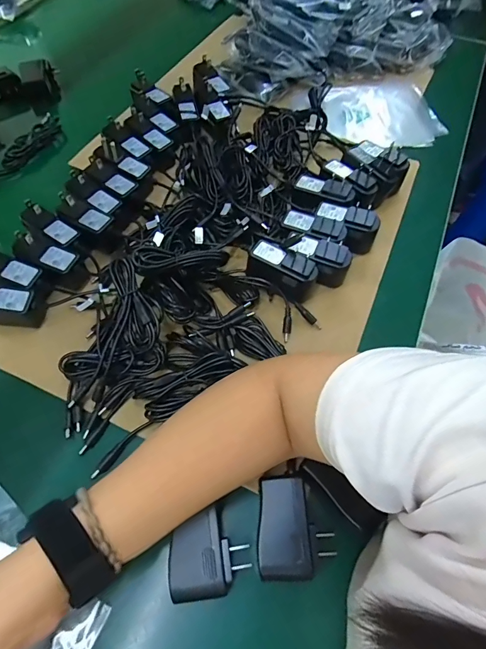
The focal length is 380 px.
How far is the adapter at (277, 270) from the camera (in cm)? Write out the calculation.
Endpoints: (249, 251), (313, 286)
Actual size ≈ 7.8 cm
Size in the image = √((313 − 249)² + (286 − 251)²) = 73 px
Distance from the camera = focal length × actual size / size in the image = 380 × 7.8 / 73 = 40.6 cm
